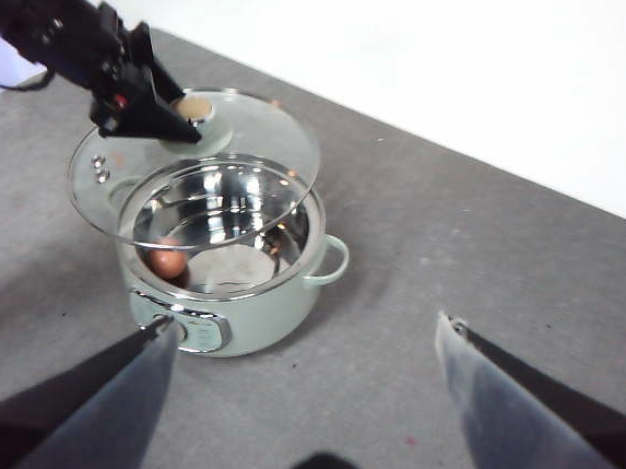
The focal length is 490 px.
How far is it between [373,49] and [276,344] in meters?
0.537

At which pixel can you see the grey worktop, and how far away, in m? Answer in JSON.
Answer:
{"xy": [485, 256], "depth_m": 0.724}

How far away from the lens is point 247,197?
61.5 cm

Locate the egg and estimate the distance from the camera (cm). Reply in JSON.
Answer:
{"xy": [166, 262], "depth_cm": 58.5}

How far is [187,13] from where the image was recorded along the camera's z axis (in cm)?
102.1

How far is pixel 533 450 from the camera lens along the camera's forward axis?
0.090 m

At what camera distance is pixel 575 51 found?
69.1cm

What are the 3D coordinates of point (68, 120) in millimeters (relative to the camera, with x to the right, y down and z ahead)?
(-422, -196, 858)

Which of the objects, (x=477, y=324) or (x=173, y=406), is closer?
(x=173, y=406)

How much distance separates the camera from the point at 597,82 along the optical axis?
700 millimetres

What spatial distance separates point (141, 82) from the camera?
1.430 ft

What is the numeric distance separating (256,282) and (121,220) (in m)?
0.180

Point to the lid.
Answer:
(254, 137)

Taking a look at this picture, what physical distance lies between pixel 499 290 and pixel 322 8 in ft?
1.818

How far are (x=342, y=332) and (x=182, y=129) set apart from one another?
0.313 meters

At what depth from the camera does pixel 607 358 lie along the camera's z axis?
0.626 m

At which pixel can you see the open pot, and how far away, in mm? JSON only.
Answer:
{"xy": [234, 301], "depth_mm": 496}

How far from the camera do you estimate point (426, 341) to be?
2.057ft

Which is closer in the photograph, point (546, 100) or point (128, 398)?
point (128, 398)

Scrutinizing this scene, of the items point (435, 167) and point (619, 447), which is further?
point (435, 167)

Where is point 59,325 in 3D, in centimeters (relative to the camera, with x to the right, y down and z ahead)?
(-30.9, 11.1, 60.7)
